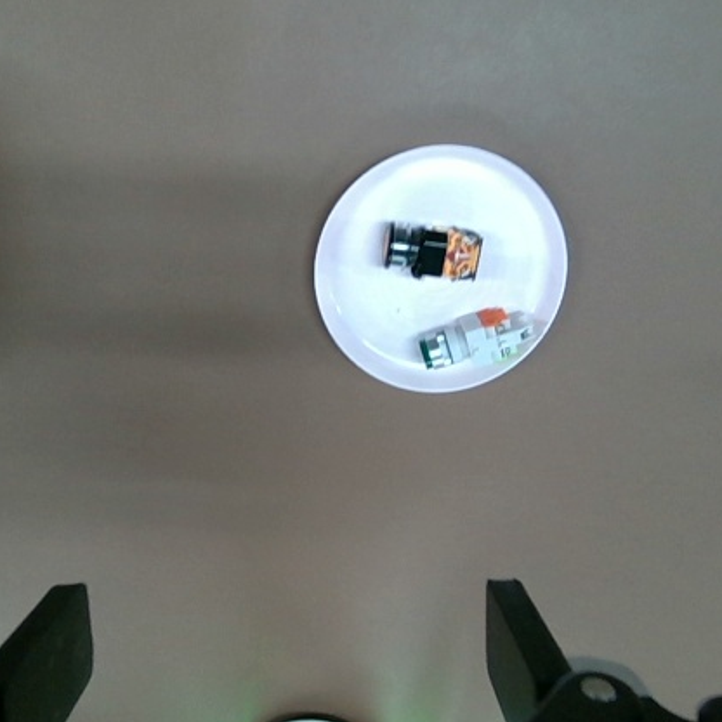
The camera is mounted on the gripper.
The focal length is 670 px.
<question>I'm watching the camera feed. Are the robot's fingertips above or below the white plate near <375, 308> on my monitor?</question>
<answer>below</answer>
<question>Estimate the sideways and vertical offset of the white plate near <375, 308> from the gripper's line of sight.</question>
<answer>1.9 inches to the right and 2.0 inches up</answer>
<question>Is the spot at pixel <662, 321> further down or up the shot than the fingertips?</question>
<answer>up</answer>
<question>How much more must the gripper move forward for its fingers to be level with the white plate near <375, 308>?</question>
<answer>14.3 inches</answer>
